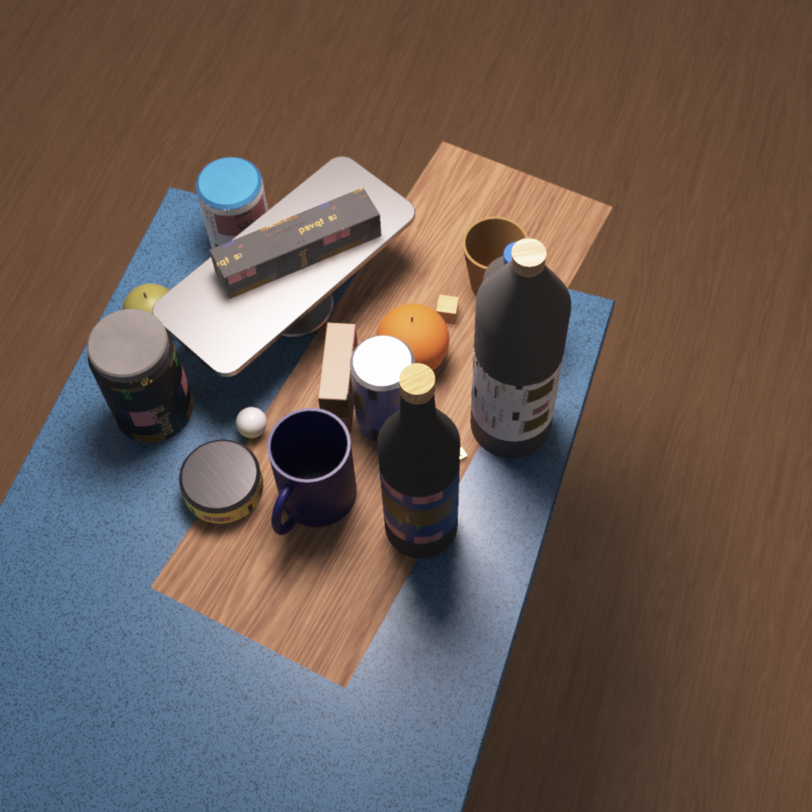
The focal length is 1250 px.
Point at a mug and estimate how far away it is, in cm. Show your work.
Location: (311, 457)
Endpoints: (273, 472), (353, 468)
Span in the image = sqrt((353 - 273)^2 + (472 - 468)^2) = 80 px
Actual span: about 8.1 cm
Distance = focal length * actual span / span in the image = 1250 * 8.1 / 80 = 126.6 cm
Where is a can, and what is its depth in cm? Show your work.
Location: (221, 481)
Endpoints: (206, 442), (237, 519)
Span in the image = sqrt((237 - 206)^2 + (519 - 442)^2) = 83 px
Actual span: about 8.8 cm
Distance = focal length * actual span / span in the image = 1250 * 8.8 / 83 = 132.5 cm
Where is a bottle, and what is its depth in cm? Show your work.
Location: (518, 352)
Endpoints: (473, 345), (564, 351)
Span in the image = sqrt((564 - 473)^2 + (351 - 345)^2) = 91 px
Actual span: about 8.6 cm
Distance = focal length * actual span / span in the image = 1250 * 8.6 / 91 = 118.1 cm
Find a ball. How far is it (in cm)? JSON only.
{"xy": [251, 422], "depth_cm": 132.3}
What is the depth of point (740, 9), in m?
2.79
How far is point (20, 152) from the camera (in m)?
2.64
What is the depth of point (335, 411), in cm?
131.1
